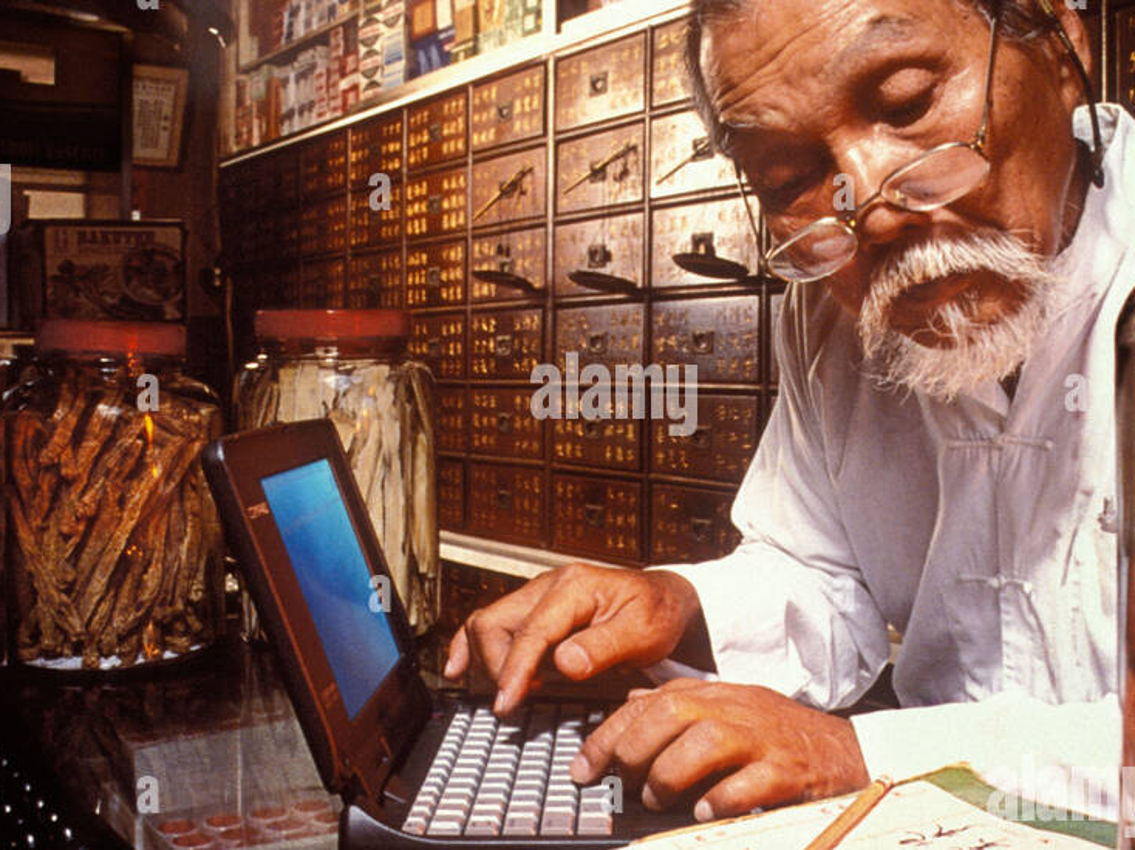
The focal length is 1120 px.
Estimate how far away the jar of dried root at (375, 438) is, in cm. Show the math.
Edge pixels: (405, 314), (415, 631)
Real size ≈ 30.6 cm
Size in the image = sqrt((415 - 405)^2 + (631 - 314)^2) = 317 px
Distance from the camera = focal length * real size / size in the image = 1120 * 30.6 / 317 = 108.1 cm
